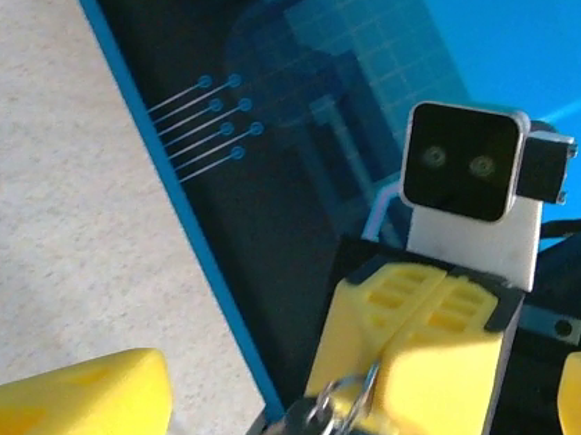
Tell me whether the hand should shift up or down, as the wrist camera sees it, to point at the key at (x=314, y=419).
Answer: down
The key at (x=314, y=419), left of the hand or right of it?
Answer: left
How far ahead of the fingertips, in the direction they point, is the key at (x=314, y=419), in cm?
Answer: 2.0
